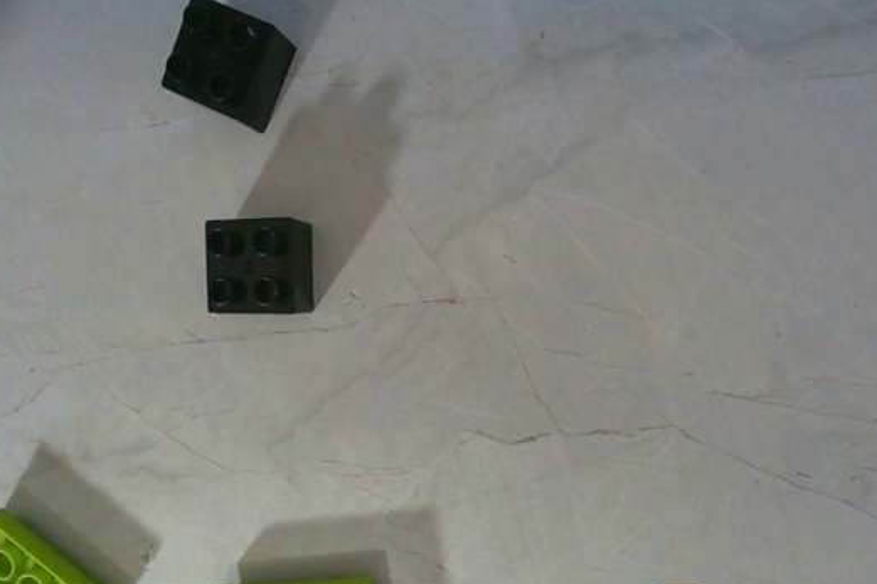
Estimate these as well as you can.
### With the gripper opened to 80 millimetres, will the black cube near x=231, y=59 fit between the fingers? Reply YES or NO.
YES.

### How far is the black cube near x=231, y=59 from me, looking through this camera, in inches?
The depth is 8.3 inches.

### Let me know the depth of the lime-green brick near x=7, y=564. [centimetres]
It's roughly 27.2 centimetres from the lens.

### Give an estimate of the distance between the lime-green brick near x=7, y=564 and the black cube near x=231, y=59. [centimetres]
The distance is about 21.8 centimetres.

